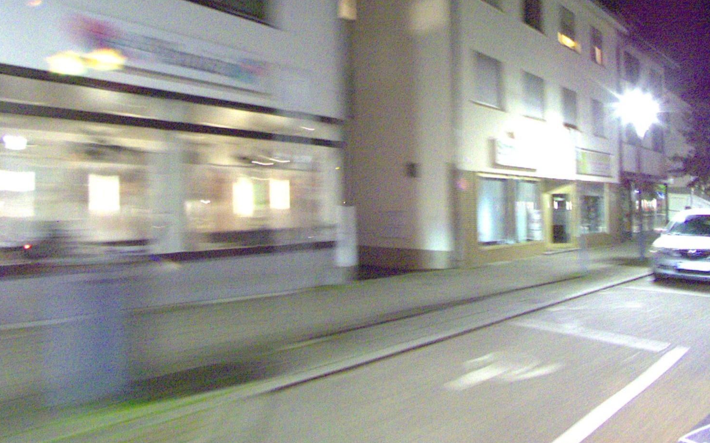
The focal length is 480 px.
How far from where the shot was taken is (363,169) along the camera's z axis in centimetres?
1408

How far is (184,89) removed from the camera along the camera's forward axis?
22.9 ft

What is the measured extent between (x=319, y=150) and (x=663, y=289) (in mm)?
6810

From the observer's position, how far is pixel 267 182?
27.4 ft

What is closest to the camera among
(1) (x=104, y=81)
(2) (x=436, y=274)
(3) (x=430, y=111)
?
(1) (x=104, y=81)

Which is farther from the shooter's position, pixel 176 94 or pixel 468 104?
pixel 468 104

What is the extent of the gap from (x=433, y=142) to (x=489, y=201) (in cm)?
272

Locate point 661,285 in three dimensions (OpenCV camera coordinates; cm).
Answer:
(588, 118, 978)

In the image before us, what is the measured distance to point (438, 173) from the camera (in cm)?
1227

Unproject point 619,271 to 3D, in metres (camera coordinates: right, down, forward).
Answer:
(5.90, 1.08, 11.33)

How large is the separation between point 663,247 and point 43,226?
11908 millimetres

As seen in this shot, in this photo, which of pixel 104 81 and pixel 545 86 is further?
pixel 545 86

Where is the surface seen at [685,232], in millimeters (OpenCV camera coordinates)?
(6947, 207, 10735)

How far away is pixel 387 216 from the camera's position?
13.5 metres

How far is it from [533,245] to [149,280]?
39.6 ft

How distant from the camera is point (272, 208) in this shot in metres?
8.43

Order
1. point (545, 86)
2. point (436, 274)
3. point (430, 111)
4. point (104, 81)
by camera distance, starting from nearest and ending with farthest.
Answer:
1. point (104, 81)
2. point (436, 274)
3. point (430, 111)
4. point (545, 86)

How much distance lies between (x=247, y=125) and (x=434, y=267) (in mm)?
5978

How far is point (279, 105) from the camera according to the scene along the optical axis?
829 cm

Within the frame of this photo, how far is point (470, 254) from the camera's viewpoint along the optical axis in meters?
12.6

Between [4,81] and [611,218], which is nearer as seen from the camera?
[4,81]

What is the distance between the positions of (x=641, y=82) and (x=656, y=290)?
18.2 metres

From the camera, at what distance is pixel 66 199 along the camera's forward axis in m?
5.96
